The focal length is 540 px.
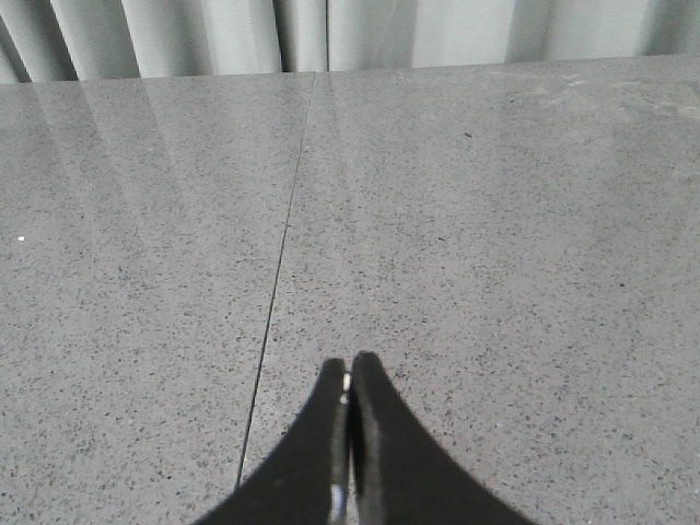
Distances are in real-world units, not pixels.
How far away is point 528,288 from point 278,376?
0.177m

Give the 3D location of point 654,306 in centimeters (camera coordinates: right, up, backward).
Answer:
(19.6, -3.6, -34.6)

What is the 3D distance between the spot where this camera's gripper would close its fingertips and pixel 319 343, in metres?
0.223

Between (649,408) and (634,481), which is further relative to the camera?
(649,408)

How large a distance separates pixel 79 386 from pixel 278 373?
4.63 inches

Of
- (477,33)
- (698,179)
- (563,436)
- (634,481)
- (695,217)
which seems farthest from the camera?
(477,33)

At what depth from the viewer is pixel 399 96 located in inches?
24.54

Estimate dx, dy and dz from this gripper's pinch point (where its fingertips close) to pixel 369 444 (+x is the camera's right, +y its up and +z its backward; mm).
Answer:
(0, 3, 36)

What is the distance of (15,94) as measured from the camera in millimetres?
685

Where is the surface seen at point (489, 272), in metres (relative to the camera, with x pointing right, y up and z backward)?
(0.101, -0.016, -0.380)

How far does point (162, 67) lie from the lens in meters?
0.710

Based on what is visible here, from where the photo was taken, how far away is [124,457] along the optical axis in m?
0.283

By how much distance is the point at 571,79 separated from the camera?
2.081 feet

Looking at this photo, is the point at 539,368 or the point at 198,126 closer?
the point at 539,368

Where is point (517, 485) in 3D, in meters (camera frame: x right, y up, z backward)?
(0.082, -0.113, -0.261)

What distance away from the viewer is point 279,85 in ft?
2.178

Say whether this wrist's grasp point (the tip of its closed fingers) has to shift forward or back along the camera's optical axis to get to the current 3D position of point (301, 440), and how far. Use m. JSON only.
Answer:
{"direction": "back", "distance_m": 0.036}

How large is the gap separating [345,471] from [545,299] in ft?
1.014

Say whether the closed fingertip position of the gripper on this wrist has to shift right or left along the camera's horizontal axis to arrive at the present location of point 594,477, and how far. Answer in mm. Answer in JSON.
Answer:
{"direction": "right", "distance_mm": 117}

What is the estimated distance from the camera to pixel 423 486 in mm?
68

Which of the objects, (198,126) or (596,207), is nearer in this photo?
(596,207)

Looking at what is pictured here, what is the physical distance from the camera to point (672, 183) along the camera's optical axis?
45.4cm

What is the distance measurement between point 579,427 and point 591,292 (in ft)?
0.354

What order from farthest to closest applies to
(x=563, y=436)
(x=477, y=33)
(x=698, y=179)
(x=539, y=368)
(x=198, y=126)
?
1. (x=477, y=33)
2. (x=198, y=126)
3. (x=698, y=179)
4. (x=539, y=368)
5. (x=563, y=436)

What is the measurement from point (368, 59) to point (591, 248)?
42.6 cm

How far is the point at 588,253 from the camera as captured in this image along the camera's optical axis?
391mm

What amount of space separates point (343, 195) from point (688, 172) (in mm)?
296
